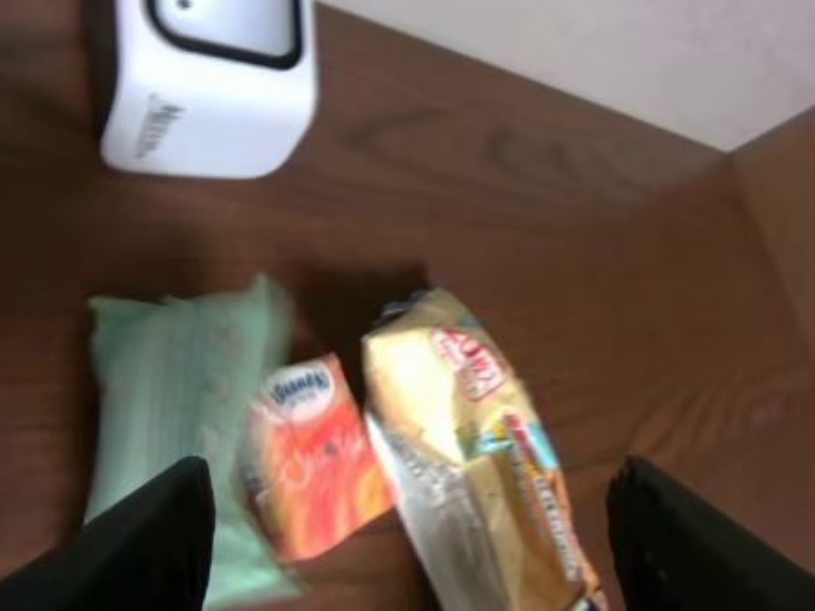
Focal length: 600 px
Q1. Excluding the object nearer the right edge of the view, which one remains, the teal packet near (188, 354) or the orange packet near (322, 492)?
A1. the teal packet

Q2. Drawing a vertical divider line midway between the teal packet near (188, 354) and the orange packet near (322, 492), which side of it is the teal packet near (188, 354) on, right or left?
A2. left

